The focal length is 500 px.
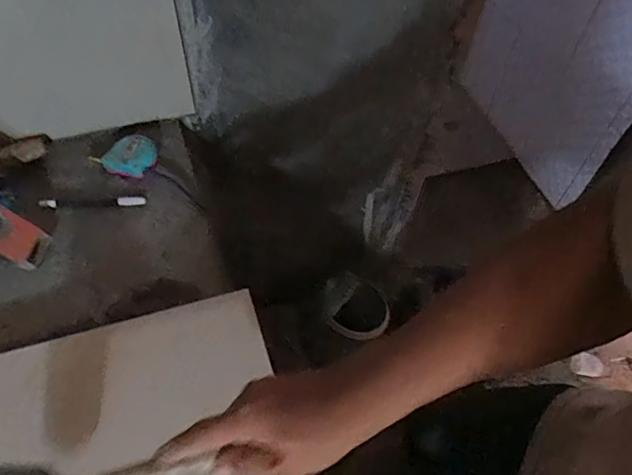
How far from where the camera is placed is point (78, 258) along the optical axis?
2.182ft

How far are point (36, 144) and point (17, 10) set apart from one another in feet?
0.58

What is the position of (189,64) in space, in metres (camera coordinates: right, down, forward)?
(-0.187, -0.256, 0.743)

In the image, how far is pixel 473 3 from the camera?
0.74 metres

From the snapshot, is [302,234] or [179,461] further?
[302,234]

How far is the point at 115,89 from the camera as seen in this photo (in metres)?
0.75

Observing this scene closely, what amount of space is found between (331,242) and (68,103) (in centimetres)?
67.2

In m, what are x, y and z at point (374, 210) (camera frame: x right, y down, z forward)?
(0.139, -0.063, 1.192)

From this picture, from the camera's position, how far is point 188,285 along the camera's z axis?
2.020 ft

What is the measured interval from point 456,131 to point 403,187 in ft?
0.61

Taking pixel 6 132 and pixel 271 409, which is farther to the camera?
pixel 6 132

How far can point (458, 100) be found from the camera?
96.5cm

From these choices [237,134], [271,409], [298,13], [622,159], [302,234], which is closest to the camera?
[271,409]

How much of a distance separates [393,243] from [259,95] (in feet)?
1.88

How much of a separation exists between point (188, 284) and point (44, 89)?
0.38m

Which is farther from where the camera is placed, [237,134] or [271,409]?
[237,134]

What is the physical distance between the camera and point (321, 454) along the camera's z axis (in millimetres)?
381

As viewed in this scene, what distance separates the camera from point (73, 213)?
700mm

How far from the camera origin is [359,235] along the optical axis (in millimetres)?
1232

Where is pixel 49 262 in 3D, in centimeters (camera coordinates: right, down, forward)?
(-34.5, 3.3, 65.1)

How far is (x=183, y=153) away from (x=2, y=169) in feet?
0.81

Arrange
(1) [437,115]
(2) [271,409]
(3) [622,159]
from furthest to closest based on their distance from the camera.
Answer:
(1) [437,115] > (3) [622,159] > (2) [271,409]

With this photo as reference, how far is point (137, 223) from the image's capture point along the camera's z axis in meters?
0.70
